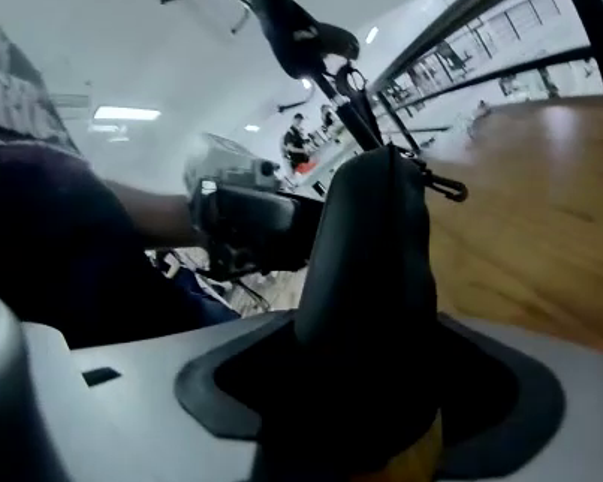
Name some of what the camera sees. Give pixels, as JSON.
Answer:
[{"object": "case", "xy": [370, 262]}]

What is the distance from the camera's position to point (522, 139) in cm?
22.9

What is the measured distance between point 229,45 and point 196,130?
1816 millimetres

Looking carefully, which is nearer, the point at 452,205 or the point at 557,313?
the point at 557,313

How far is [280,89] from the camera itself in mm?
3858

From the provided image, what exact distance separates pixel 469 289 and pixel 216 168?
0.928 ft

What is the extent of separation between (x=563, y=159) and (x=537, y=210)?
3.87 inches

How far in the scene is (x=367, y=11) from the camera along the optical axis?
9.015 feet

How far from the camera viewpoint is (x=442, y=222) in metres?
0.288

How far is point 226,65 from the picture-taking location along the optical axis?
3384mm

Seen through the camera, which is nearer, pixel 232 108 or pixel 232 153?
pixel 232 153

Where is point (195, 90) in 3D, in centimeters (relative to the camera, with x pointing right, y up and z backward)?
(-215.0, 267.0, -365.3)

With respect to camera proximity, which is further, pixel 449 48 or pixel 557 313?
pixel 449 48

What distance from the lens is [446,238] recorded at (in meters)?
0.260

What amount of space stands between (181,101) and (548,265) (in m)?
5.172

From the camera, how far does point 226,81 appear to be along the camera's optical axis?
3.621 metres

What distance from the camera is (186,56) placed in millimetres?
2929

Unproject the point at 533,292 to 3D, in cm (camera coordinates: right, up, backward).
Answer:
(18.7, -5.4, -12.6)
